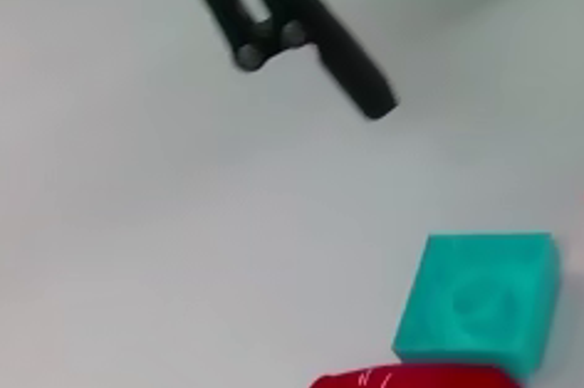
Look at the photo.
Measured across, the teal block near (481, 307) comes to 3.3 centimetres.
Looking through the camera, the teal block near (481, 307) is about 33.1 centimetres away.
